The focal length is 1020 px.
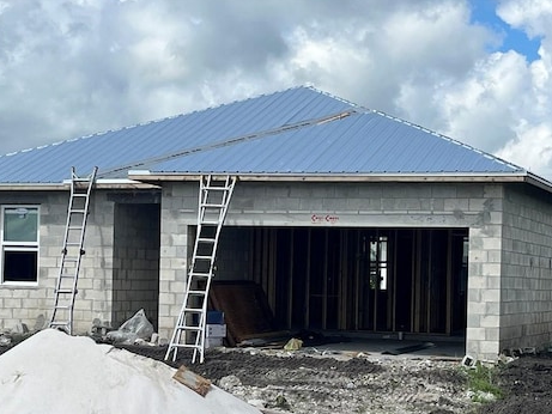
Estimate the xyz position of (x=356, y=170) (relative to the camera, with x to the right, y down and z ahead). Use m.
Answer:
(1.32, -0.60, 16.80)

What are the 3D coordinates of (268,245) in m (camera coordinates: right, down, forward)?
(-0.16, 0.86, 22.62)

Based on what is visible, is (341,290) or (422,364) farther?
(341,290)

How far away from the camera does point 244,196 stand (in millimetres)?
17493

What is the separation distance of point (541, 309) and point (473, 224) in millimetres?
4077

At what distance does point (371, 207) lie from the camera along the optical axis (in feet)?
55.7

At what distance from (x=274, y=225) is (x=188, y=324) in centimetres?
232

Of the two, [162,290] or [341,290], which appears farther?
[341,290]

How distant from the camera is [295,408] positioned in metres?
12.6

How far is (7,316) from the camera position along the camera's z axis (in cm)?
1992

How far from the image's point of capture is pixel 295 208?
17.3 meters

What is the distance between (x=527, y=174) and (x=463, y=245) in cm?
682

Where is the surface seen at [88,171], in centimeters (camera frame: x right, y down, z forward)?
(-370, -69, 2000)

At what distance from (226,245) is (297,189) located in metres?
4.29

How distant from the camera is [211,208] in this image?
17.5 m

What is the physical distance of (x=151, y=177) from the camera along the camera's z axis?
57.0 feet

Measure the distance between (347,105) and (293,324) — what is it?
5.20 meters

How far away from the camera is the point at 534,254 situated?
61.7 ft

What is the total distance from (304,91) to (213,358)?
28.9 feet

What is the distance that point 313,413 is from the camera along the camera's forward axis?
1238 cm

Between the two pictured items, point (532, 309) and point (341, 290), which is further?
point (341, 290)
